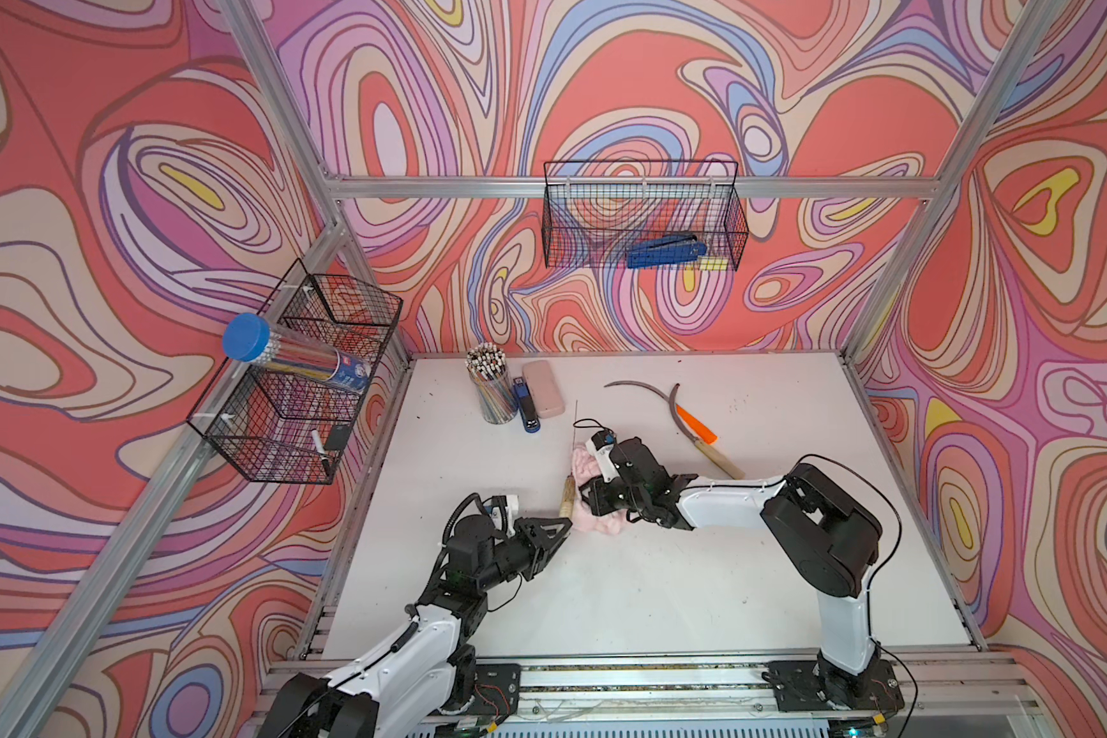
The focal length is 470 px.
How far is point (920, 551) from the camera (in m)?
0.904
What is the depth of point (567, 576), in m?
0.876
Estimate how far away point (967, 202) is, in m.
0.864
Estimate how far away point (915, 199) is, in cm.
92.6
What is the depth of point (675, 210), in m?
0.988
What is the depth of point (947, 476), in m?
0.919
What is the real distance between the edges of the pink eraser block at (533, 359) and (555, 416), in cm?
18.4
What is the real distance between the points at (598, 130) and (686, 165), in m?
0.182
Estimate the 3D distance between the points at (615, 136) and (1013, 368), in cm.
78.6
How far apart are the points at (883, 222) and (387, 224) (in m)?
1.046
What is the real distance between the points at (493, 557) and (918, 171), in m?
1.053
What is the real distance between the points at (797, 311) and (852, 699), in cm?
83.5
